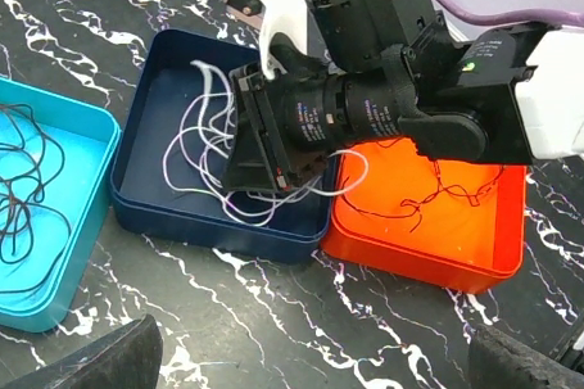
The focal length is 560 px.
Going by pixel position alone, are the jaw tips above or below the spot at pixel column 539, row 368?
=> above
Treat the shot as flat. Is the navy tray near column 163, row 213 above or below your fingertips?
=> above
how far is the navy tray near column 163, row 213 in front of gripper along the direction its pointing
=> 23.7 cm
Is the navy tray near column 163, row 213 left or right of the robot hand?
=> left
